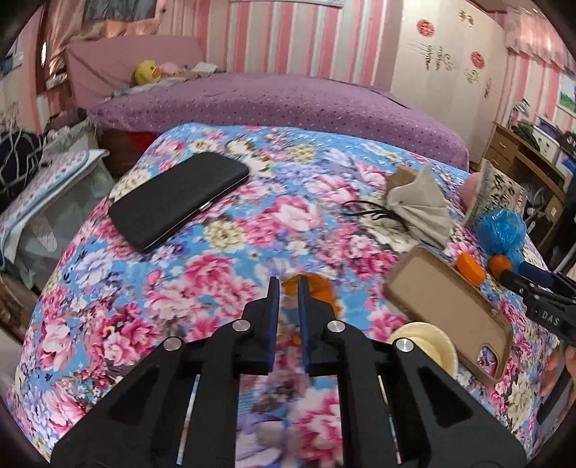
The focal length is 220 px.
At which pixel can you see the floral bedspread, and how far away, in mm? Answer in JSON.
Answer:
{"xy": [223, 252], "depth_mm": 168}

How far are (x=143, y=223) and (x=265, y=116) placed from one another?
2.578 ft

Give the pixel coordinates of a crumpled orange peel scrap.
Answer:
(317, 286)

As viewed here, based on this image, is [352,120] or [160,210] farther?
[352,120]

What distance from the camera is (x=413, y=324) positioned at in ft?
0.39

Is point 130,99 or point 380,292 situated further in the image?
point 130,99

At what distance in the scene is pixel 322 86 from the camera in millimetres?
1181

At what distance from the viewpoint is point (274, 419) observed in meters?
0.09

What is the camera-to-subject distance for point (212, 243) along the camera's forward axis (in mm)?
174

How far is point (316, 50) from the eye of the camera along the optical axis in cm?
200.1

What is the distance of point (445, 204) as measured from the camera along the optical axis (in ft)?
0.70

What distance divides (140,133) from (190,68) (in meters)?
1.71

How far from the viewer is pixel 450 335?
0.12m

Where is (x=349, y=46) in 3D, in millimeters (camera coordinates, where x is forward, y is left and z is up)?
(1913, -740, 2170)

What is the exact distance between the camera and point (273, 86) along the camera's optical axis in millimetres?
945

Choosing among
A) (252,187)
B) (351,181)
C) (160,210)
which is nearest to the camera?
(160,210)

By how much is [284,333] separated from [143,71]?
187.2 cm

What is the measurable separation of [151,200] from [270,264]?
131 millimetres

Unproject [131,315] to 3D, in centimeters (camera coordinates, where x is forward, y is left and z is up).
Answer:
(11.6, 10.6, -5.9)
